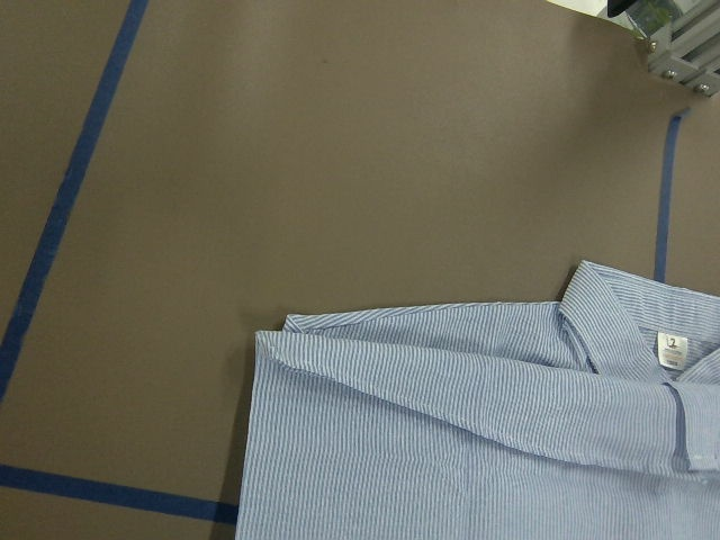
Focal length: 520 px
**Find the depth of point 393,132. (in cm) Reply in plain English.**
Close to 35.1 centimeters.

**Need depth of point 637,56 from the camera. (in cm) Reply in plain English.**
Roughly 41.9 centimeters.

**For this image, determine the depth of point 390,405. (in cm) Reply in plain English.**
I'd say 31.9 centimeters.

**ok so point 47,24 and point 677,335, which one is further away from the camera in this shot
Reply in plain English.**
Point 677,335 is the more distant one.

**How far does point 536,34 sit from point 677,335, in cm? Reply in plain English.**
The distance is about 24.8 centimeters.

